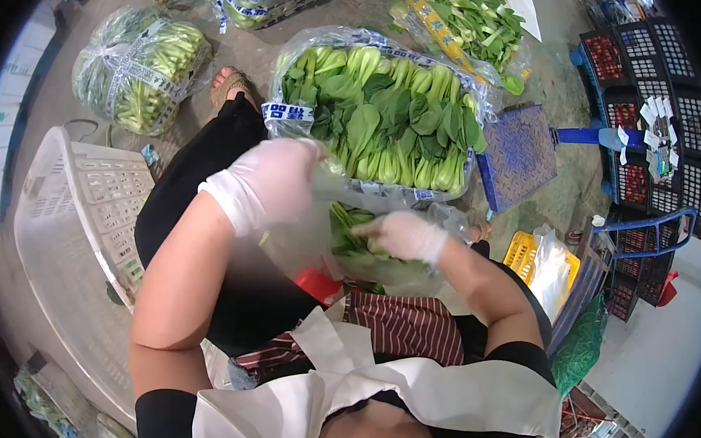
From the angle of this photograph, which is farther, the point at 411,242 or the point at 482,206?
the point at 482,206

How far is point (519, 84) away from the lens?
1.769 feet

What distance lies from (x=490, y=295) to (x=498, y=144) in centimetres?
54.5

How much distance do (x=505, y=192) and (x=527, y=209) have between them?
25.0 centimetres

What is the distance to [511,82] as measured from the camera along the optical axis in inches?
21.64

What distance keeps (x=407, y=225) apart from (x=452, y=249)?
0.081 meters

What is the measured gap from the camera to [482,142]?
1.784 feet

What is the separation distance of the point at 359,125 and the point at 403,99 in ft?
0.373

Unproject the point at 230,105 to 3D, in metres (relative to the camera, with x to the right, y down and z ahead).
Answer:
(-0.263, -0.250, 0.458)

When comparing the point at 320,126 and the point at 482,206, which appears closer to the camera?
the point at 320,126

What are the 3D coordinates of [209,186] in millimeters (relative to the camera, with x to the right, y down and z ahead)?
(-116, -27, 180)

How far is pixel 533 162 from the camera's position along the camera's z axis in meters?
0.697

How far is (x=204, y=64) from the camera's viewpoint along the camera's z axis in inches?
19.55

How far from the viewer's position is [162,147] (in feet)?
1.796

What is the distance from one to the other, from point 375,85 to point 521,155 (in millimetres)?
574

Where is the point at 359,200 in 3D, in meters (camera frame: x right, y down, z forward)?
(0.015, -0.031, 0.408)

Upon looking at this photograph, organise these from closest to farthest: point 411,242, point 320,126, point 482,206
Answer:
1. point 411,242
2. point 320,126
3. point 482,206

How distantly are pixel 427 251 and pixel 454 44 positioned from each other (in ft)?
1.995

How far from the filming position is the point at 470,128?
20.80 inches

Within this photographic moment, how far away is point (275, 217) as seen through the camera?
21.0 cm

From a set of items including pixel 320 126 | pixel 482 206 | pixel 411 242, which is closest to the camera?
pixel 411 242

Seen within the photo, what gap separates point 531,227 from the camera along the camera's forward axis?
34.51 inches
